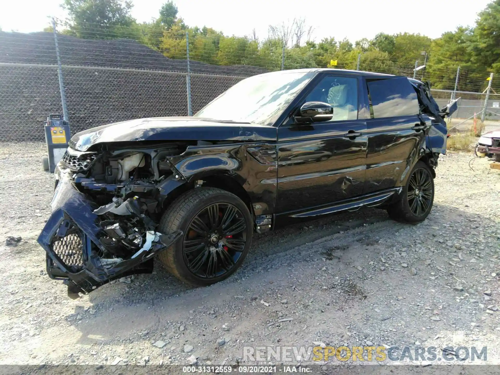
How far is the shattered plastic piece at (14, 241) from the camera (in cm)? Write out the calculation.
Edge pixels: (5, 240), (21, 240)
Physical size ~ 17.5 cm
Size in pixels = 21 - 5 = 16 px
Focal length ~ 340 px
Distance = focal length * physical size / size in pixels = 340 * 17.5 / 16 = 371.9 cm
